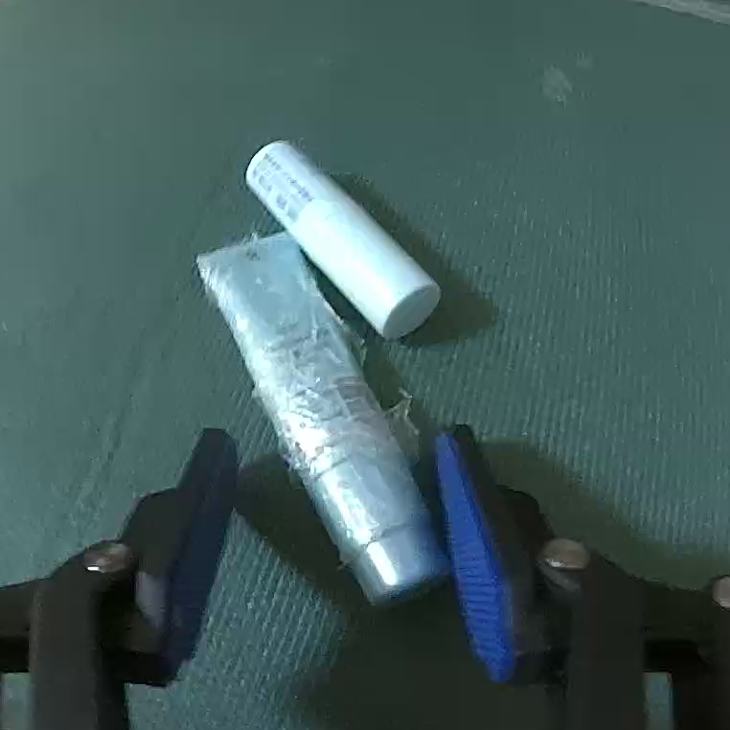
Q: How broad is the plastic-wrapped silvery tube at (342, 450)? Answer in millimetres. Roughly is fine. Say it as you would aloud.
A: twenty-one millimetres
